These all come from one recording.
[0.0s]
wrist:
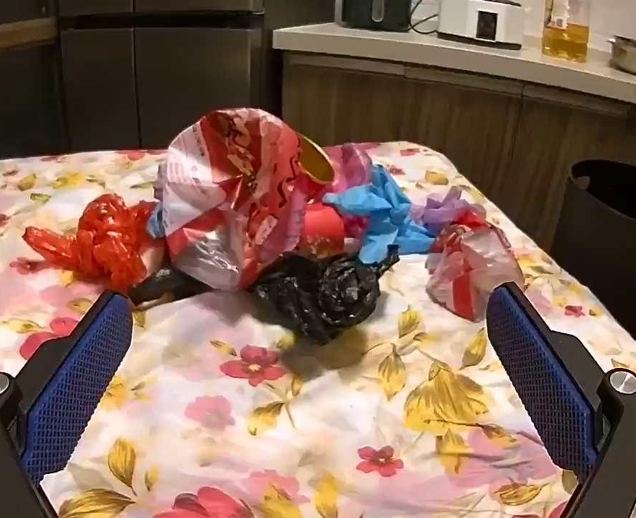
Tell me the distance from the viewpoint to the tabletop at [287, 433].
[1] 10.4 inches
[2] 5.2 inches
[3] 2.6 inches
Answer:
[1]
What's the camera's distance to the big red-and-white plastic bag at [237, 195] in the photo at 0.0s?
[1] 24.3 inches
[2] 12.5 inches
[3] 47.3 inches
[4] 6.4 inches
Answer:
[2]
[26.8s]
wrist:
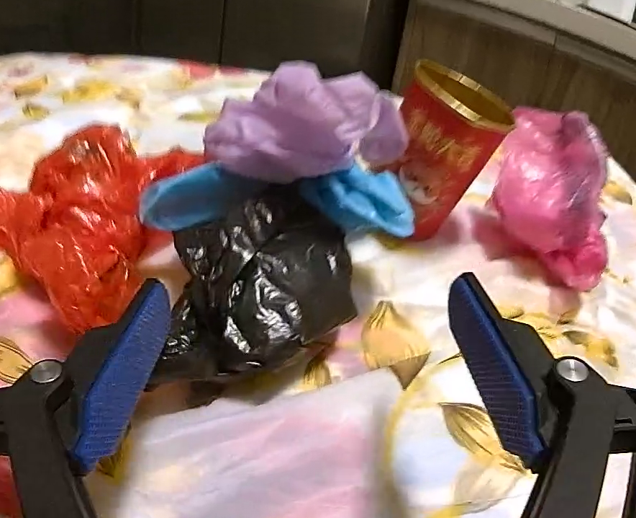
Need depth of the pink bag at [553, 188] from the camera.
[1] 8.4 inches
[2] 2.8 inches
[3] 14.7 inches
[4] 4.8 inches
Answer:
[1]
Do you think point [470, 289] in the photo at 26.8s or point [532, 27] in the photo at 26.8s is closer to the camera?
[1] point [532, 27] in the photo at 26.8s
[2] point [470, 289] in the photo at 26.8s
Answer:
[2]
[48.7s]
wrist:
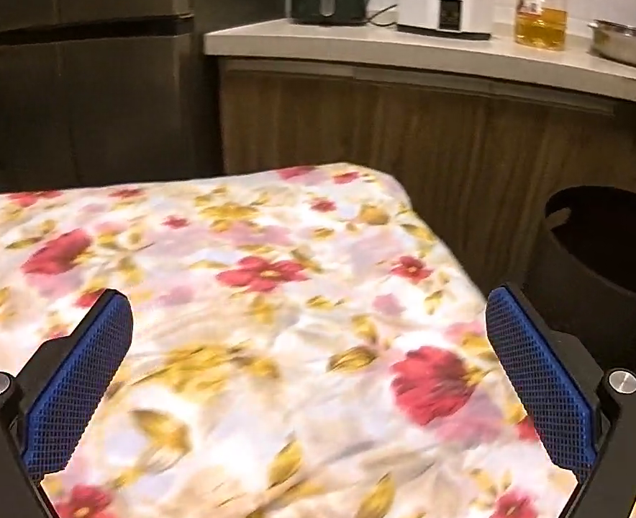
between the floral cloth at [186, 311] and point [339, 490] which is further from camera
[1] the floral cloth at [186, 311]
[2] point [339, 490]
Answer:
[1]
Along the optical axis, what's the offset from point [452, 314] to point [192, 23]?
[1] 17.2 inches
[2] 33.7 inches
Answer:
[1]
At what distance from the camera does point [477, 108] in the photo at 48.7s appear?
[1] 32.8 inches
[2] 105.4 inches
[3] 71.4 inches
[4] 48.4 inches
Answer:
[1]
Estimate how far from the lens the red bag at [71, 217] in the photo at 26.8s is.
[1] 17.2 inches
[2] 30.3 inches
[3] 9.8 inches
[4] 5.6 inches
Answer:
[4]
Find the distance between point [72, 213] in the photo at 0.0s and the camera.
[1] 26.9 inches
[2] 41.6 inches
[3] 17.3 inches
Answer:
[3]
